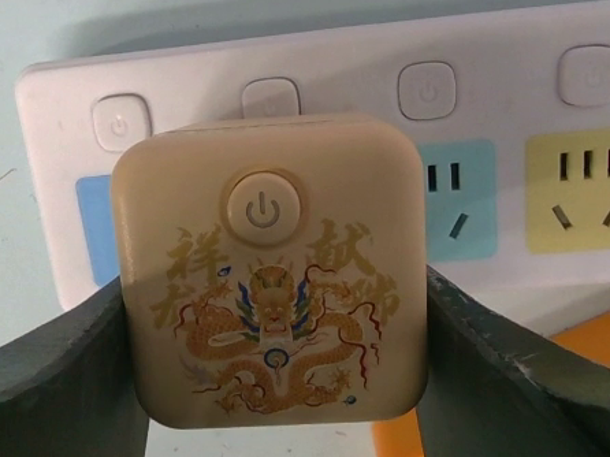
Taking horizontal pixel position as a number rising toward the right, does the white plastic power strip @ 575,75 score lower than the rounded-square beige plug @ 270,268?

No

To decrease the gap between the white plastic power strip @ 575,75 and the rounded-square beige plug @ 270,268 by moving only the white plastic power strip @ 575,75, do I sweep it left or right in the image?

Left

